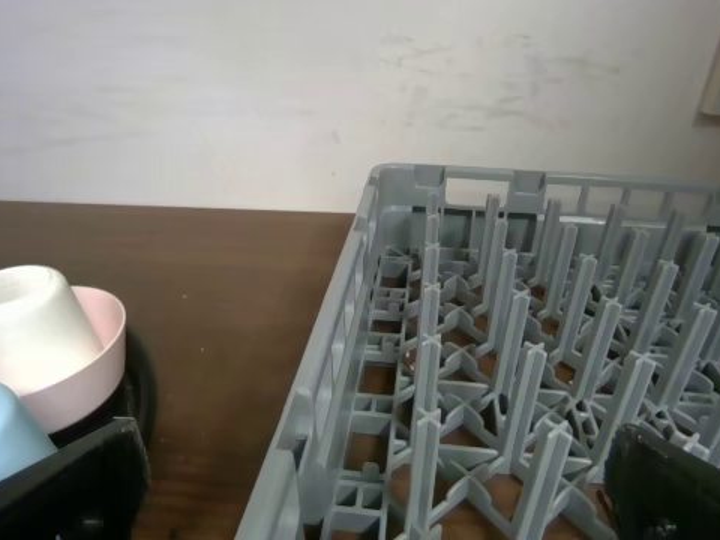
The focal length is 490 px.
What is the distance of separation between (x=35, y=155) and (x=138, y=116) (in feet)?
0.51

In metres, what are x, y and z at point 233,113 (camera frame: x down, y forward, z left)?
(-0.184, 0.575, 0.148)

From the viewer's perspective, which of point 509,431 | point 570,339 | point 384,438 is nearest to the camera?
point 509,431

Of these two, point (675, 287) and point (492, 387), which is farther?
point (675, 287)

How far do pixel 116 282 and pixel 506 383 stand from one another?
0.37 metres

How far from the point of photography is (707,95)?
0.52 meters

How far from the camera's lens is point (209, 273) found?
493mm

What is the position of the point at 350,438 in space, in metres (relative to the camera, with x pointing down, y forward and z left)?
(0.104, 0.302, 0.006)

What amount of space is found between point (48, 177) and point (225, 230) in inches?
10.22

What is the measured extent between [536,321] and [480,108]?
10.78 inches

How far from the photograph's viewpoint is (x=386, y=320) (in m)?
0.40

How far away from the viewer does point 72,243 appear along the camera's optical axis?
550mm

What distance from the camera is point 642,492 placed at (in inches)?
3.20

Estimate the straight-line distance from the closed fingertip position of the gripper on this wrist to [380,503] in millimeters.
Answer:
183

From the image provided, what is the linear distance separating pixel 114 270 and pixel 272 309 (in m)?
0.18

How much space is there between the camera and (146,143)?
0.60m

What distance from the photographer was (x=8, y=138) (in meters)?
0.61

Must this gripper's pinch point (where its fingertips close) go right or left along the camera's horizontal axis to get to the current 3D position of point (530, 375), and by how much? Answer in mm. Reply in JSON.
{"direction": "right", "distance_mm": 86}

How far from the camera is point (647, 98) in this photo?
528mm

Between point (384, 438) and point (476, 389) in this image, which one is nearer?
point (384, 438)

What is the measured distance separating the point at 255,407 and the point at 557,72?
463mm

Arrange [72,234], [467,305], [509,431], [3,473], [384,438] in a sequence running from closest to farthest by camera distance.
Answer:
[3,473] < [509,431] < [384,438] < [467,305] < [72,234]

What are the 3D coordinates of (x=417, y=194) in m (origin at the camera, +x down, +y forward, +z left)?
(-0.073, 0.469, -0.056)

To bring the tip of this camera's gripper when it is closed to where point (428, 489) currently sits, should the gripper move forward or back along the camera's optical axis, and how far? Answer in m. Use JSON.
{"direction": "forward", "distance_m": 0.125}

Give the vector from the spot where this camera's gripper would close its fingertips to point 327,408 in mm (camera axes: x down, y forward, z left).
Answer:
(33, 143, 18)

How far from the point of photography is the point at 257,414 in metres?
0.33

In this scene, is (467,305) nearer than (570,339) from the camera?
No
